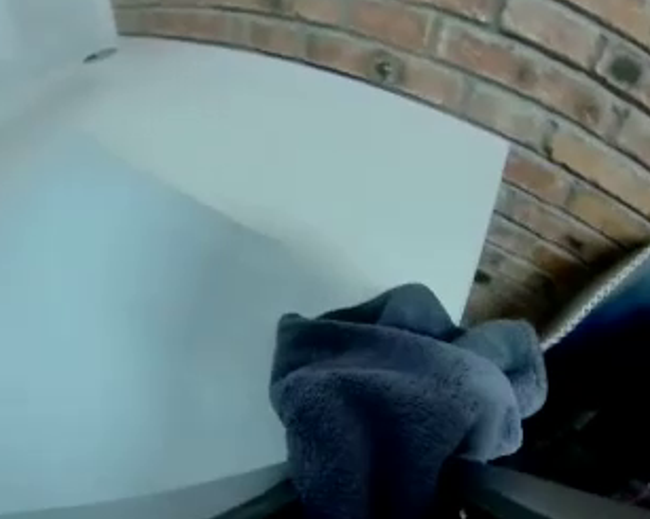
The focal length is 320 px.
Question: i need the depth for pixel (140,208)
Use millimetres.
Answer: Its depth is about 260 mm.

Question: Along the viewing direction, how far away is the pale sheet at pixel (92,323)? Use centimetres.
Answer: 19.4 cm from the camera.

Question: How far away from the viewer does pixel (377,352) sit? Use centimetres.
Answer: Looks like 9.4 cm.

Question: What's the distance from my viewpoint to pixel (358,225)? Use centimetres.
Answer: It's 25.8 cm away.

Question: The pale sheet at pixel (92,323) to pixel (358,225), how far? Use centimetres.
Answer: I get 20.6 cm.

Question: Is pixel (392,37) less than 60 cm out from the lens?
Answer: yes

